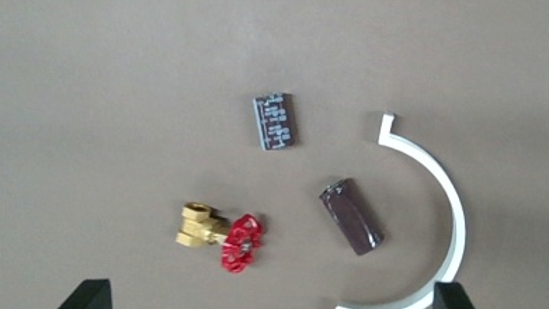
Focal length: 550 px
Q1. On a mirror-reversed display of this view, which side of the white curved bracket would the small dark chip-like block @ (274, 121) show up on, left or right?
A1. right

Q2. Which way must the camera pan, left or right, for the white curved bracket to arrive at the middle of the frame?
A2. right

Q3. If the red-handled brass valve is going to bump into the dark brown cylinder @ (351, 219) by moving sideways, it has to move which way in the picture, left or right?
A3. right

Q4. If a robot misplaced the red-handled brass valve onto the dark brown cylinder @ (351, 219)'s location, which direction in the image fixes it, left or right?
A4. left

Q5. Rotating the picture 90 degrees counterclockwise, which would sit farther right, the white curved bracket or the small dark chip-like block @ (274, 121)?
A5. the white curved bracket

